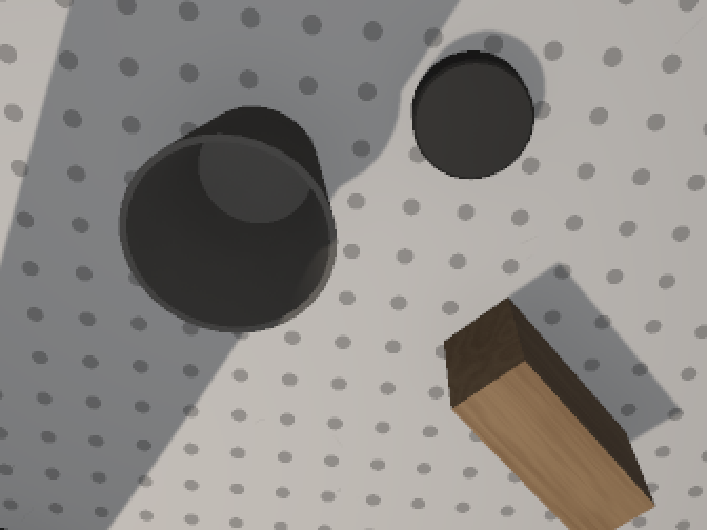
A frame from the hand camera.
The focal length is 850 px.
What's the depth of the cup at pixel (x=232, y=223) in this frame? Answer in a sentence.
In camera coordinates, the cup at pixel (x=232, y=223) has a depth of 42.6 cm.

What is the direct line distance between the surface at (x=234, y=518) and the block at pixel (x=543, y=423)? Answer in a sentence.
Between the surface at (x=234, y=518) and the block at pixel (x=543, y=423), the distance is 21.9 cm.

What distance separates the block at pixel (x=543, y=423) from the camera? Answer in a sentence.
The estimated depth of the block at pixel (x=543, y=423) from the camera is 40.8 cm.

